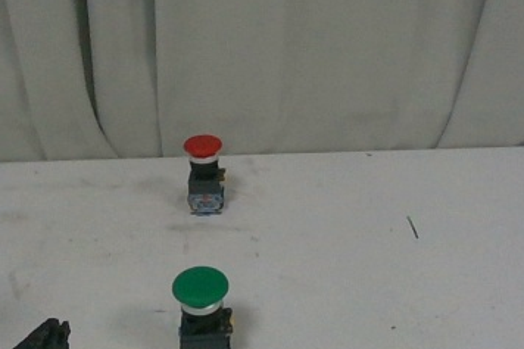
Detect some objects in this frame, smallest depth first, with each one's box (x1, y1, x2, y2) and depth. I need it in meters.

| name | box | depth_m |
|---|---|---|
| green push button | [172, 267, 228, 311] | 0.392 |
| red push button | [184, 134, 222, 159] | 0.573 |

